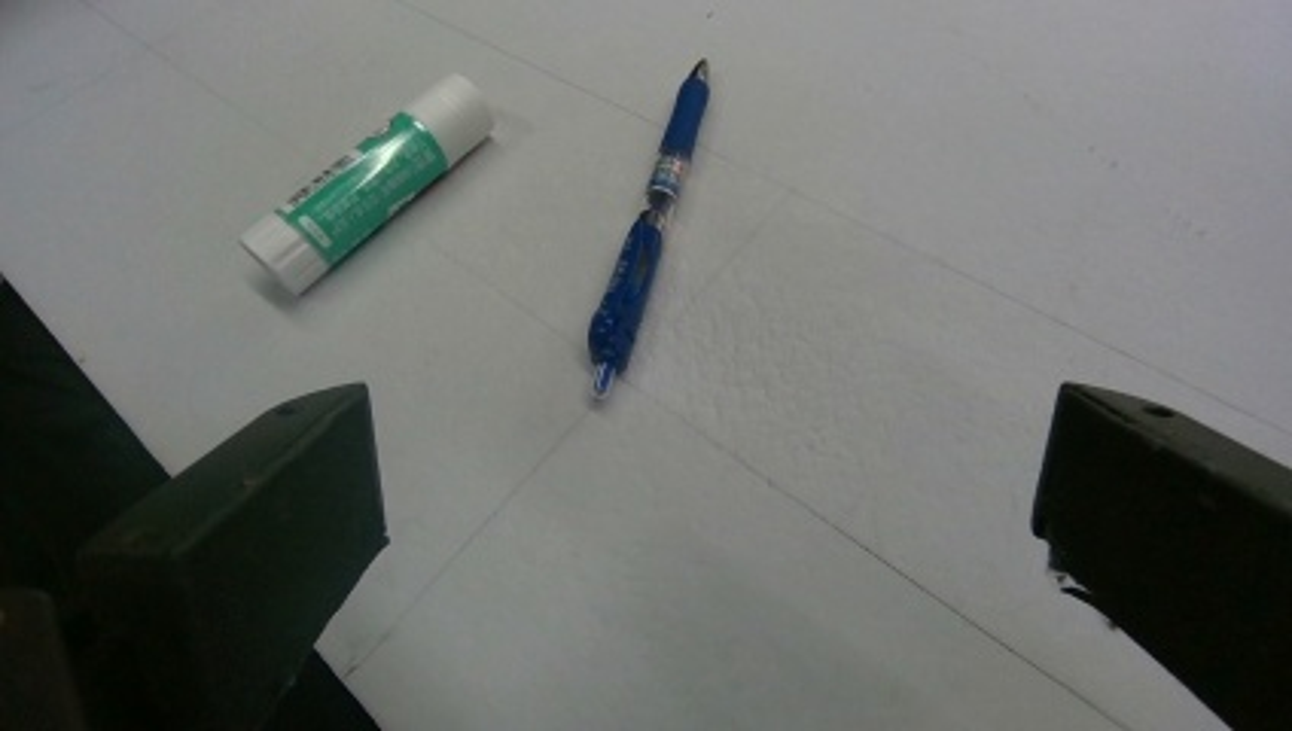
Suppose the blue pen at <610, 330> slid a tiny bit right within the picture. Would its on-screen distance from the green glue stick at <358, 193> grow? yes
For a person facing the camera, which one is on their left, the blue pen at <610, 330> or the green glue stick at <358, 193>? the blue pen
